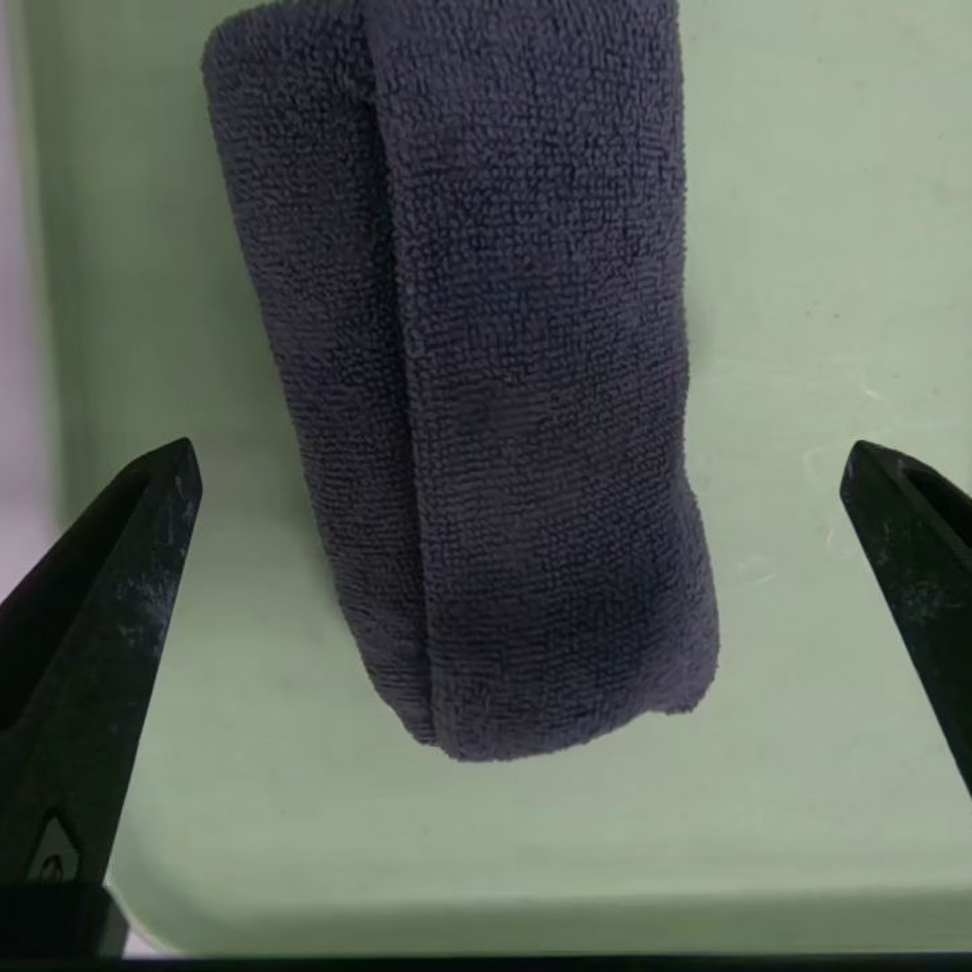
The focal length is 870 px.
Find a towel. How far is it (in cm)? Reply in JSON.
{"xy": [520, 404], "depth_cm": 11.8}
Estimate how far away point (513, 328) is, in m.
0.114
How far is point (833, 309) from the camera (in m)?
0.160
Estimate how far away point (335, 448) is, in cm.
12.7
